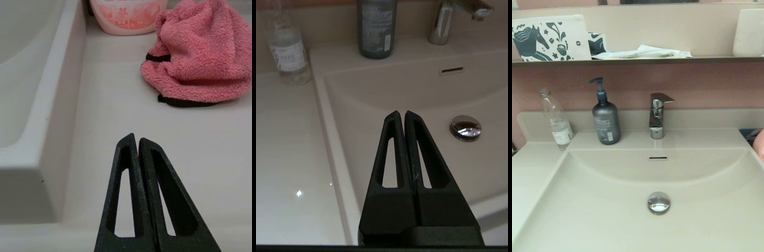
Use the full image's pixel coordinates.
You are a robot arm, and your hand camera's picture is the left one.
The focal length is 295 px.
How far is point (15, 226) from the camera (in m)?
0.207
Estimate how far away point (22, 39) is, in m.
0.387
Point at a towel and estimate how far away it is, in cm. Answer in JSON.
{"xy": [204, 56], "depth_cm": 28.1}
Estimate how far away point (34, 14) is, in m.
0.373
